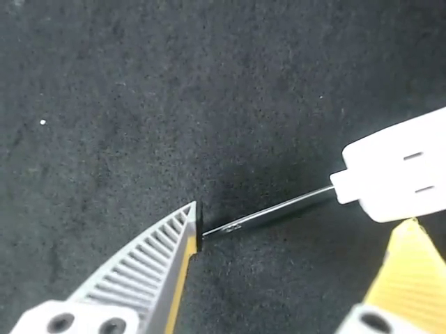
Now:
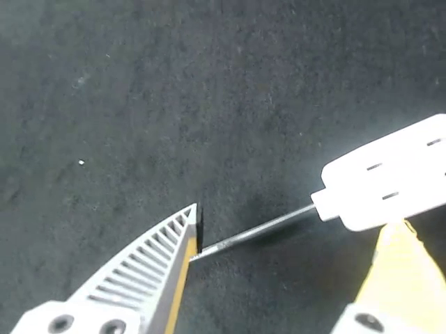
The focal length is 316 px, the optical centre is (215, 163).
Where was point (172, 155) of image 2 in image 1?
[161, 117]
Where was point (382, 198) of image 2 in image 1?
[415, 192]
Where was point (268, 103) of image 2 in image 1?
[284, 53]
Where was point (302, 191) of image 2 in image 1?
[321, 166]
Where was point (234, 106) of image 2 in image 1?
[239, 54]
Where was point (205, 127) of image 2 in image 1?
[202, 82]
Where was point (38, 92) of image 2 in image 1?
out of view
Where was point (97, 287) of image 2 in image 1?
on the gripper
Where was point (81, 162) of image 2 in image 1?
[42, 121]
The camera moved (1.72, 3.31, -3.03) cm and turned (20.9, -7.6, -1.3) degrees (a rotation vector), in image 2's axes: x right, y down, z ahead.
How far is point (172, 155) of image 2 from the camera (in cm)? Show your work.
Same point in image 1: (161, 117)
Lens distortion: small
Without the rotation = (161, 117) rotated by (-20.9, 7.6, 1.3) degrees = (203, 233)
Parallax in y = 233 - 155 = 78 px
Pixels from centre = 233 - 163 = 70 px
Depth = (focal length * move down - pixels from centre * move ahead) / parallax = (316 * 3.31 - 70 * (-3.03)) / 78 = (1045.96 - (-212.1)) / 78 = 1258.06 / 78 = 16.1 cm
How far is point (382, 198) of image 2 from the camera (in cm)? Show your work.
Same point in image 1: (415, 192)
Lens distortion: small
Without the rotation = (415, 192) rotated by (-20.9, 7.6, 1.3) degrees = (507, 336)
Parallax in y = 336 - 198 = 138 px
Pixels from centre = 336 - 163 = 173 px
Depth = (focal length * move down - pixels from centre * move ahead) / parallax = (316 * 3.31 - 173 * (-3.03)) / 138 = (1045.96 - (-524.19)) / 138 = 1570.15 / 138 = 11.4 cm
